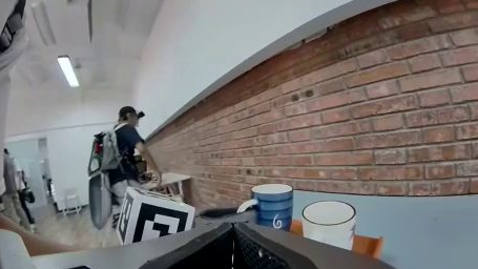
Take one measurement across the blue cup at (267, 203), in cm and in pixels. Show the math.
Real span ≈ 7.4 cm
Edges: (250, 200), (293, 209)
Span in pixels = √((293 − 250)² + (209 − 200)²) = 44 px
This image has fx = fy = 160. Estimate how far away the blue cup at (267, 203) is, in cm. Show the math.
Distance from the camera = focal length × real span / span in pixels = 160 × 7.4 / 44 = 26.9 cm
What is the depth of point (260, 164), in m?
0.90
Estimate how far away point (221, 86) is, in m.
1.02
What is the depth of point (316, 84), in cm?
59.7
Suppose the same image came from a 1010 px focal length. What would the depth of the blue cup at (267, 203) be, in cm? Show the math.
Distance from the camera = focal length × real span / span in pixels = 1010 × 7.4 / 44 = 169.9 cm
